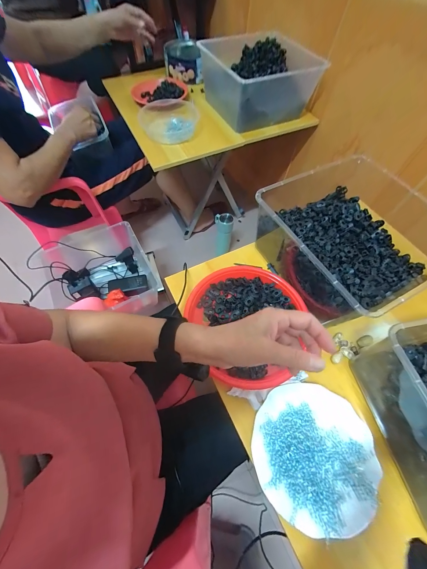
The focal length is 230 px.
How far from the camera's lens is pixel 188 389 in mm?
560

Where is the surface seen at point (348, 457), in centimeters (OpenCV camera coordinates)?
(20.5, 26.6, 35.6)

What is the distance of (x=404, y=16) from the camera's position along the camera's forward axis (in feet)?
2.11

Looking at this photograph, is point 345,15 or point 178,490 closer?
point 178,490

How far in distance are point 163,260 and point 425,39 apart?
1.20 meters

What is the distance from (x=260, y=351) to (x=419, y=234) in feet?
2.53

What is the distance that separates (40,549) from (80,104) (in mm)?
965

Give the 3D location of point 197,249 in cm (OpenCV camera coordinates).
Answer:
(-9.4, -18.9, 121.8)

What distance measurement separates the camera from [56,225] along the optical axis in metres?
0.79

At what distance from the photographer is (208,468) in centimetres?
42.6

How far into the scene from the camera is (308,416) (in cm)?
38.1

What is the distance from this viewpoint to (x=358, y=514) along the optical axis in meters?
0.32

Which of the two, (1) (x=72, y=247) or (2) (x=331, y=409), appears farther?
(1) (x=72, y=247)

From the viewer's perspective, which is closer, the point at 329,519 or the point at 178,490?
the point at 329,519

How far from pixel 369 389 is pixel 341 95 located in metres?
0.96

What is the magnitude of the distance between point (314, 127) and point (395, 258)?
2.040 ft

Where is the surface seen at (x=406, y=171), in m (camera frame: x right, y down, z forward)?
(0.526, -0.310, 0.644)

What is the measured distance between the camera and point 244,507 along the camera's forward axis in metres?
0.68

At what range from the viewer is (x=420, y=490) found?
1.118 ft

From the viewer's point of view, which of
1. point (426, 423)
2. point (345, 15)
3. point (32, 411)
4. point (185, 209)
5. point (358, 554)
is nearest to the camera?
point (32, 411)

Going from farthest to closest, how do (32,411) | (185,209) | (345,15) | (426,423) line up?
(185,209)
(345,15)
(426,423)
(32,411)

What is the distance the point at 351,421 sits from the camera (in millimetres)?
377

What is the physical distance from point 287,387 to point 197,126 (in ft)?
2.51
